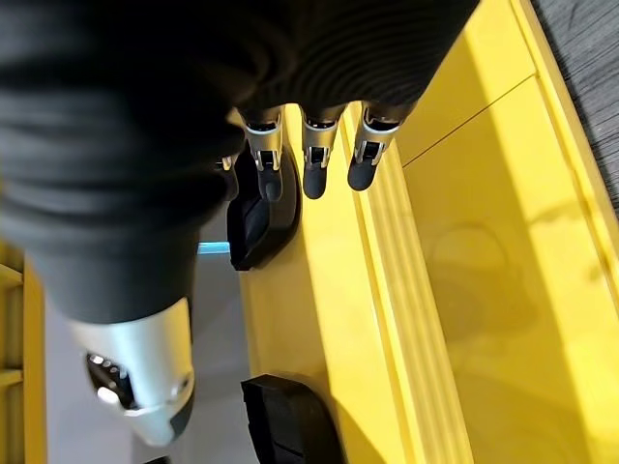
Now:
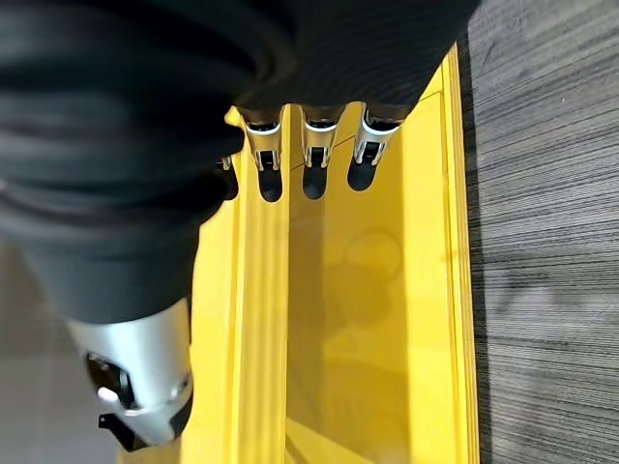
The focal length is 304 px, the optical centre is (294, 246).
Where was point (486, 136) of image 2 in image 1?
[597, 104]
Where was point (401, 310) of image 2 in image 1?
[548, 326]
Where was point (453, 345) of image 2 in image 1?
out of view
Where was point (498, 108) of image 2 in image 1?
[603, 70]
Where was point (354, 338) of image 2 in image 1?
[491, 364]
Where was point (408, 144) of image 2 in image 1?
[508, 139]
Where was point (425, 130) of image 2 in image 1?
[525, 120]
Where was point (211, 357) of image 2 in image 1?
[364, 419]
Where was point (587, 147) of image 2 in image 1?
out of view
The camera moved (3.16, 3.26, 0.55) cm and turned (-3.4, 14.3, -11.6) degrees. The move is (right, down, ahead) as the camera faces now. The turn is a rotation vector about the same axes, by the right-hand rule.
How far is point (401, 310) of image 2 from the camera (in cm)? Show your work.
Match in image 1: (548, 326)
Lens distortion: small
Without the rotation = (548, 326) rotated by (3.4, -14.3, 11.6) degrees = (422, 332)
Shift in y = 332 - 310 = 22 px
Pixels from centre = 332 - 246 = 86 px
Depth = (focal length · move down - pixels from centre · move ahead) / shift = (304 · 3.26 - 86 · 0.55) / 22 = (991.04 - 47.3) / 22 = 943.74 / 22 = 42.9 cm
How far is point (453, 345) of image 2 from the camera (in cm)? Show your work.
Match in image 1: out of view, so can't triangulate
Estimated depth ≈ 38.9 cm
